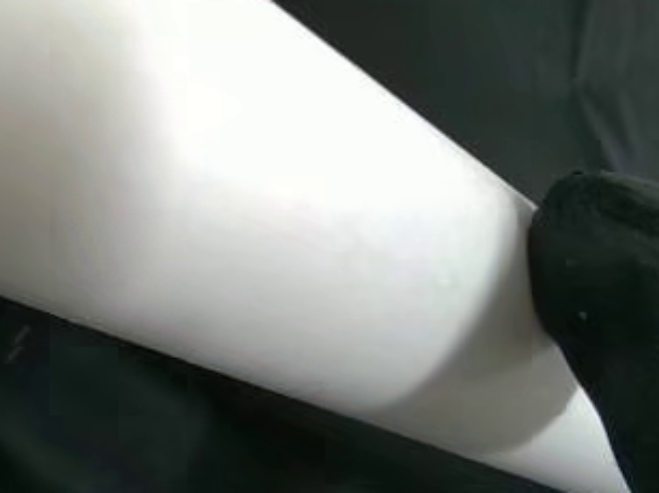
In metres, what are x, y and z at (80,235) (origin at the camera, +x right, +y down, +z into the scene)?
(-0.019, -0.001, 0.066)

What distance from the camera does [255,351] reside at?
0.081 metres

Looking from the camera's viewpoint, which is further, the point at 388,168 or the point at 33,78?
the point at 388,168

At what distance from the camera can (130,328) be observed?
0.245 feet

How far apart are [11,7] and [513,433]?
7.2 centimetres

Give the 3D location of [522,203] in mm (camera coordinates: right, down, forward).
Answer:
(21, -5, 102)

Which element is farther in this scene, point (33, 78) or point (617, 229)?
point (617, 229)

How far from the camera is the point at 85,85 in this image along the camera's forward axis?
0.061m

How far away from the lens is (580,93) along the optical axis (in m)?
0.218

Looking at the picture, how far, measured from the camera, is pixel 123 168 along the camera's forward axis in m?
0.064

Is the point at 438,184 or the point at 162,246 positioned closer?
the point at 162,246

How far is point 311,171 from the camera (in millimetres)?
75

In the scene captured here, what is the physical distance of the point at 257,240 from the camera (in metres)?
0.072

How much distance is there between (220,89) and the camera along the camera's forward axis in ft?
0.224

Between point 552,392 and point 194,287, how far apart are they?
0.152 feet

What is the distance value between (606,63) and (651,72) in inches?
0.98

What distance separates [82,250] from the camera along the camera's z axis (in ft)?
0.218

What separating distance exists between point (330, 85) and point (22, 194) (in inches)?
1.24

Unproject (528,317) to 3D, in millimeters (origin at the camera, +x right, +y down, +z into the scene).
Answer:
(20, 7, 93)

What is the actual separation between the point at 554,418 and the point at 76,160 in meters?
0.065
